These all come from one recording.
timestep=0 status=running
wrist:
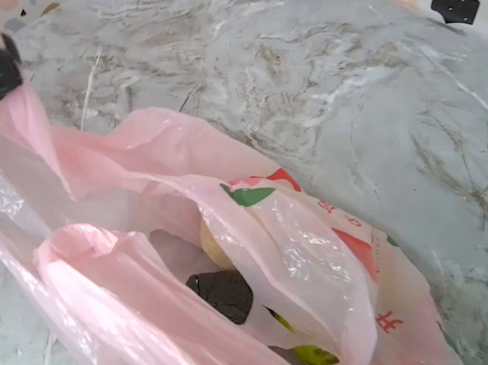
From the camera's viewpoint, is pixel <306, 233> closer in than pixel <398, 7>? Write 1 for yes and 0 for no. 1
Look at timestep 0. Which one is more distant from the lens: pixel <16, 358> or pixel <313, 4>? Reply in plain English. It's pixel <313, 4>.
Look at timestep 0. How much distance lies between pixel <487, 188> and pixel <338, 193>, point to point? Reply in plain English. Around 14.0 centimeters.
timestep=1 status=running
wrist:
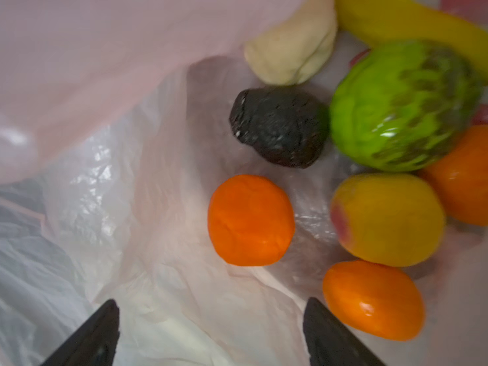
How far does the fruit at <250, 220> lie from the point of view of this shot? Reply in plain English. It's about 16.6 centimeters away.
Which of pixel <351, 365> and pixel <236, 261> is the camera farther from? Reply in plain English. Pixel <236, 261> is the farther one.
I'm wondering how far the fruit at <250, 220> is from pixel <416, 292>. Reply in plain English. Around 12.1 centimeters, point to point.
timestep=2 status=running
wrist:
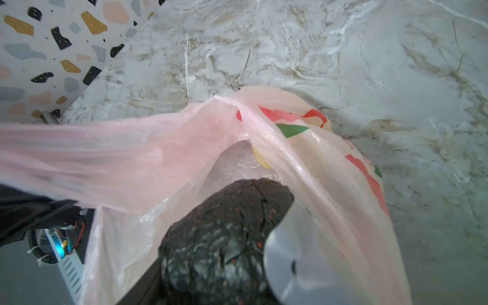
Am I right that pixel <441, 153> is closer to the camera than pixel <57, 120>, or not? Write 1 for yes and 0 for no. 1
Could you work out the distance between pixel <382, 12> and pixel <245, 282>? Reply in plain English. About 45.6 centimeters apart.
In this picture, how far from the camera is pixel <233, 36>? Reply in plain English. Approximately 37.5 centimeters.
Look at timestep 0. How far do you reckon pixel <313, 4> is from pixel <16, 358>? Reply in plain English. Roughly 58.9 centimeters.
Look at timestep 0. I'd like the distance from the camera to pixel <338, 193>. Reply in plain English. I'd estimate 42.2 centimeters.
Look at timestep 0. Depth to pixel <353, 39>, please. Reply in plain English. About 55.5 centimeters.
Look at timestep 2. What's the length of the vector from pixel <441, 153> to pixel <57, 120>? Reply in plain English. They're about 78.8 centimeters apart.
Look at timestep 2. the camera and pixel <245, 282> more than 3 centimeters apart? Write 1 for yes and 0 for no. 1
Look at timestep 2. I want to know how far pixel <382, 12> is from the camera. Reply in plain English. 31.0 centimeters from the camera.
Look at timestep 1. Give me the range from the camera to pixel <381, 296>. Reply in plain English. It's 16.2 centimeters away.
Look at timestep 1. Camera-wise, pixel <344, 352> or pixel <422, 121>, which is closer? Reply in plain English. Pixel <344, 352>, it seems.
